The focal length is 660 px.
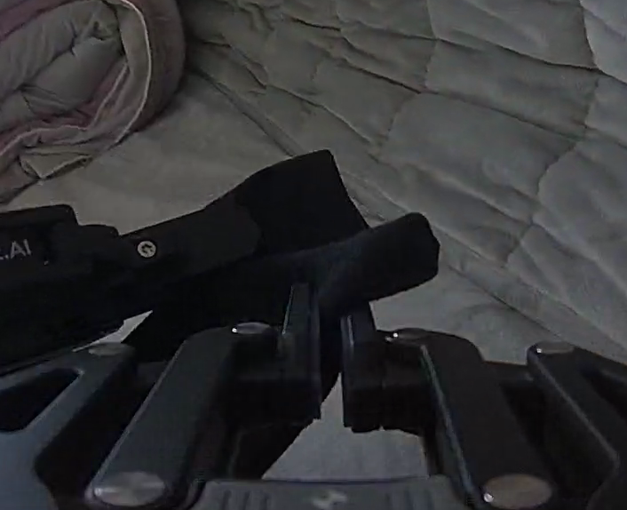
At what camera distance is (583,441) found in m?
0.07

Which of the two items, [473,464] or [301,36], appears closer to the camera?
[473,464]

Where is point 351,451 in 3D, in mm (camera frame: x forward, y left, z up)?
(282, -16, -87)

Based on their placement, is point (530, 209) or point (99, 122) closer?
point (530, 209)

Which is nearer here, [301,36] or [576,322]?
[576,322]

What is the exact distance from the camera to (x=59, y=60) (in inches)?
29.80

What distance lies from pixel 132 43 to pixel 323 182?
0.66m

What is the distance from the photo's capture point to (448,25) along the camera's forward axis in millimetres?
359

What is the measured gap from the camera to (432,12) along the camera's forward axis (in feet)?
1.20

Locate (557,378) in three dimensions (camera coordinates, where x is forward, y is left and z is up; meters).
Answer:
(0.081, -0.031, -0.017)

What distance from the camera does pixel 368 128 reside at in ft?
1.43

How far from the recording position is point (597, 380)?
0.08 meters

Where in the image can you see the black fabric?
(374, 261)

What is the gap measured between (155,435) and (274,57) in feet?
1.90

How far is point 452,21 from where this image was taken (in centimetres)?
35.3

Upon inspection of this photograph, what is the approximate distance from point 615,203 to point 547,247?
0.126ft

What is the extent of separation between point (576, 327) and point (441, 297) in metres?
0.08

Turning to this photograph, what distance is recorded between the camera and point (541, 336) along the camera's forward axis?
272mm
